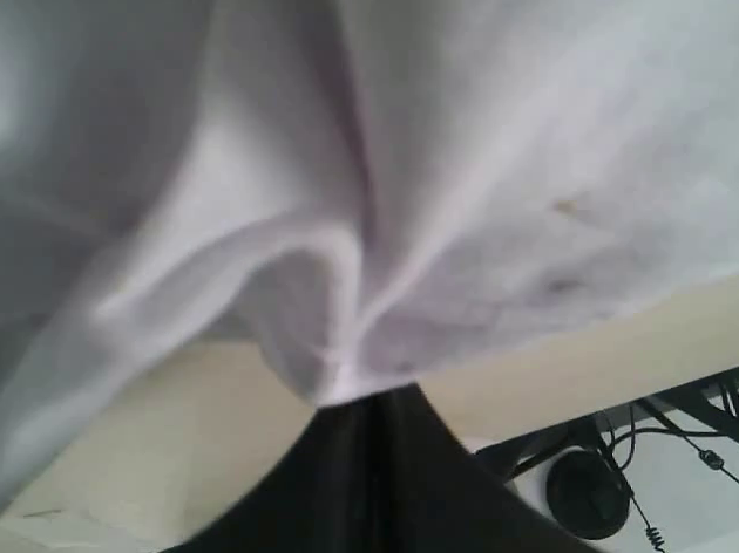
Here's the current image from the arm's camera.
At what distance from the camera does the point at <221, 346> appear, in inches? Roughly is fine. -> 5 inches
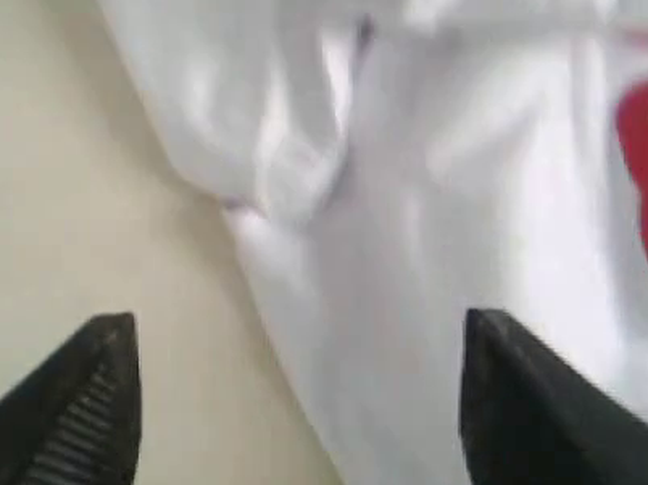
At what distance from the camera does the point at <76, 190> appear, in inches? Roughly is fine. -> 11 inches
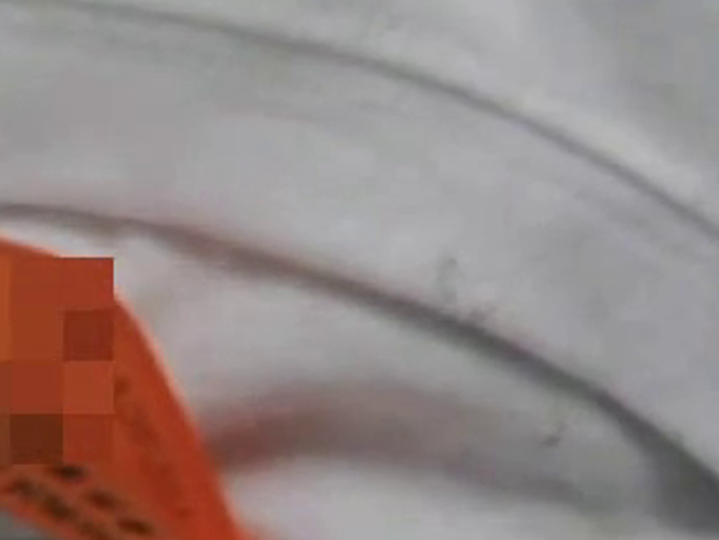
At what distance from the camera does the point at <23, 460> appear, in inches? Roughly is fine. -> 4 inches
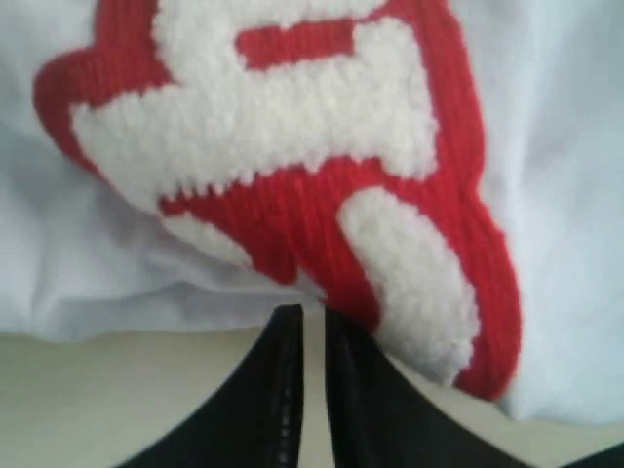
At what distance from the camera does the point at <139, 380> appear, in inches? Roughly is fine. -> 7 inches
